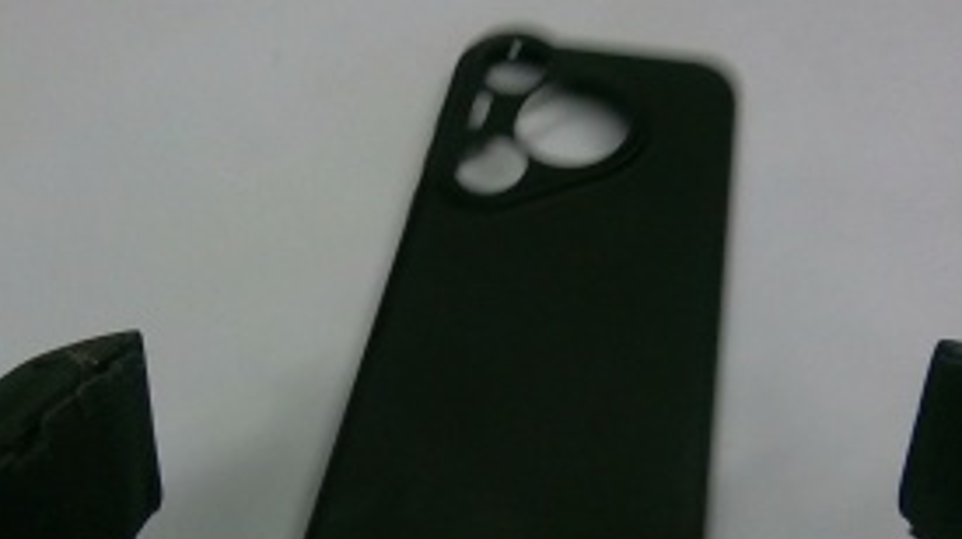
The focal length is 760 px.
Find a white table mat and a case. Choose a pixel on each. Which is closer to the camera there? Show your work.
White table mat: at (942, 127), depth ≈ 20.2 cm
Case: at (540, 372), depth ≈ 16.3 cm
Comparison: 16.3 < 20.2
Closer to the camera: case
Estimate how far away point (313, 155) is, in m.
0.210
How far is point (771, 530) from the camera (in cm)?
15.5
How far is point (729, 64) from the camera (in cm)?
21.8
